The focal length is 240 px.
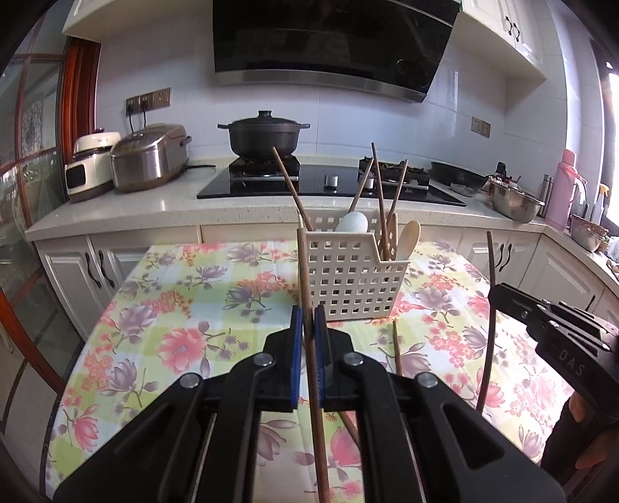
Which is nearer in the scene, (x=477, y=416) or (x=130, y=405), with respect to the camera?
(x=477, y=416)

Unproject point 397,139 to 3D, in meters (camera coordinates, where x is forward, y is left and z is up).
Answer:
(1.018, -0.436, 0.565)

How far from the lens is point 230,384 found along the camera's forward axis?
0.208ft

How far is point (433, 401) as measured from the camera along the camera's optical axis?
0.053 m

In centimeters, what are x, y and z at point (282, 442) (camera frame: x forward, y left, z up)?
(18.7, 2.6, -19.1)

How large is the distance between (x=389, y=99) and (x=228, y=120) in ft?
2.437

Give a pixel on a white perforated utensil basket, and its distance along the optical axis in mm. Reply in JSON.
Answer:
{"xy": [350, 277], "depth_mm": 303}

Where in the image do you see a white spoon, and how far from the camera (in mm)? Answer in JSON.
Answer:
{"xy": [353, 223], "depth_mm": 277}

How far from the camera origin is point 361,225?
10.88 inches

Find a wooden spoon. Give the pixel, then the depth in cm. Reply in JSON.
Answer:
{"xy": [409, 240], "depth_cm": 29.4}

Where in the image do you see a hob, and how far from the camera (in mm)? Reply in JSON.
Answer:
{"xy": [329, 181], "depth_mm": 608}

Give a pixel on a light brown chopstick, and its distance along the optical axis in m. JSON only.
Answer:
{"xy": [305, 271], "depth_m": 0.154}

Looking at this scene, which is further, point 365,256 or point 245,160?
point 245,160

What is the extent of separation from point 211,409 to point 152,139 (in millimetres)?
805

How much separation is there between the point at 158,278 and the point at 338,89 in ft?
3.301

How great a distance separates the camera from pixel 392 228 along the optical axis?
1.127 ft

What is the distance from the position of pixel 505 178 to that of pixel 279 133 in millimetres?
1077

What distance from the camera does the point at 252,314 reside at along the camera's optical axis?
13.92 inches

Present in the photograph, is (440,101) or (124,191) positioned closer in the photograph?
(124,191)

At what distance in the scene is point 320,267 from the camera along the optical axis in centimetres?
29.0

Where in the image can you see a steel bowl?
[514, 201]

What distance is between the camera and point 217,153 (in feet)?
3.129

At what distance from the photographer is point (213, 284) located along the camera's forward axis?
0.410 m
